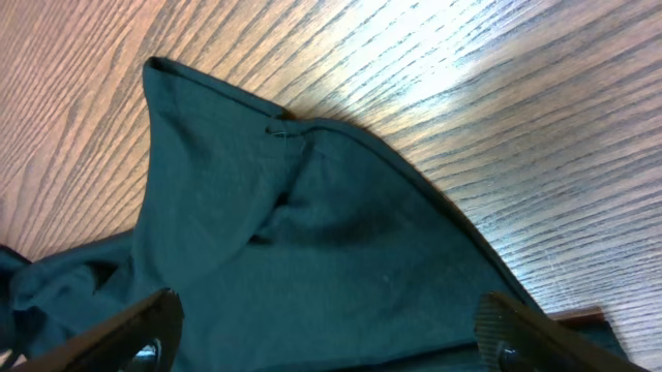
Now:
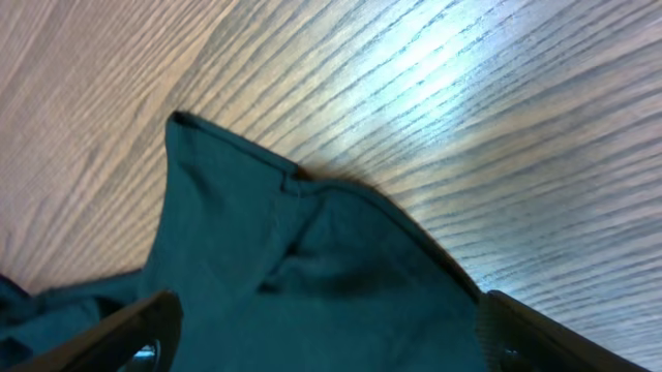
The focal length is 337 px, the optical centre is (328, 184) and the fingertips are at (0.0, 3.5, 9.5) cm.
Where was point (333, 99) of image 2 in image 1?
[320, 32]
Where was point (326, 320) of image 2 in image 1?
[321, 270]
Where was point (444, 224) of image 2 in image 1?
[441, 165]
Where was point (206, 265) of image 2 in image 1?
[197, 220]
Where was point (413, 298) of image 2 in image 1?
[410, 243]
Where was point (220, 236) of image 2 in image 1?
[209, 189]
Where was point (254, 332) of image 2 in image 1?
[249, 285]
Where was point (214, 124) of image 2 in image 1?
[194, 68]
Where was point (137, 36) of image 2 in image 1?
out of view
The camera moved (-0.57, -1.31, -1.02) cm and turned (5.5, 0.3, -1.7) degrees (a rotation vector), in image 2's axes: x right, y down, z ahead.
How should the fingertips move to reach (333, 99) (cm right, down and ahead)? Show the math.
Match in image 1: (320, 32)
Lens distortion: small
Without the rotation = (320, 32) rotated by (-5.5, -0.3, 1.7) degrees = (322, 69)
Disparity in y = 69 - 99 = -30 px
Pixels from centre = 69 - 184 = -115 px
Depth = (focal length * move down - pixels from centre * move ahead) / disparity = (337 * (-1.31) - (-115) * (-1.02)) / (-30) = (-441.47 - 117.3) / (-30) = -558.77 / (-30) = 18.6 cm
Right of the camera = (x - centre x) * depth / focal length = (333 - 328) * 18.6 / 337 = 0.3 cm
Down from the camera = (y - centre y) * depth / focal length = (99 - 184) * 18.6 / 337 = -4.7 cm
Offset = (right, down, depth) - fingertips = (0.3, -4.7, 18.6) - (0.0, 3.5, 9.5) = (0.3, -8.2, 9.1) cm
If I closed now, would that point be between the fingertips? no
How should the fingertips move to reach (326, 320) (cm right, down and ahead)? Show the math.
Match in image 1: (321, 270)
Lens distortion: small
Without the rotation = (321, 270) rotated by (-5.5, -0.3, 1.7) degrees = (316, 305)
Disparity in y = 305 - 320 = -15 px
Pixels from centre = 305 - 184 = 121 px
Depth = (focal length * move down - pixels from centre * move ahead) / disparity = (337 * (-1.31) - 121 * (-1.02)) / (-15) = (-441.47 - (-123.42)) / (-15) = -318.05 / (-15) = 21.2 cm
Right of the camera = (x - centre x) * depth / focal length = (326 - 328) * 21.2 / 337 = -0.1 cm
Down from the camera = (y - centre y) * depth / focal length = (320 - 184) * 21.2 / 337 = 8.6 cm
Offset = (right, down, depth) - fingertips = (-0.1, 8.6, 21.2) - (0.0, 3.5, 9.5) = (-0.1, 5.1, 11.7) cm
If I closed now, would that point be between the fingertips? no
